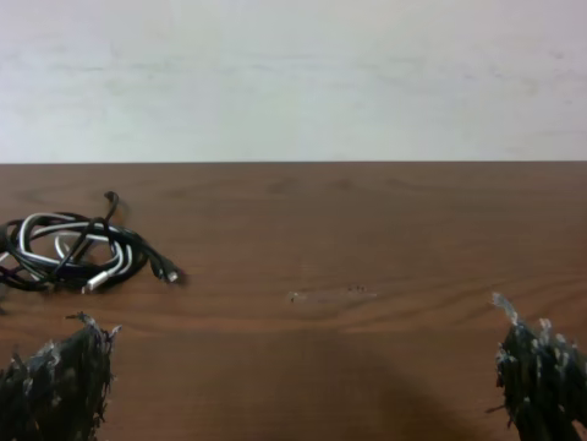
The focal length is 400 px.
sensor-to-white wall at pixel (273, 74) distance: 55.8 cm
more remote of the spot at (242, 124) and the spot at (317, 290): the spot at (242, 124)
the spot at (4, 129) depth (from camera): 58.2 cm
deeper of the spot at (283, 295) and the spot at (278, 377): the spot at (283, 295)
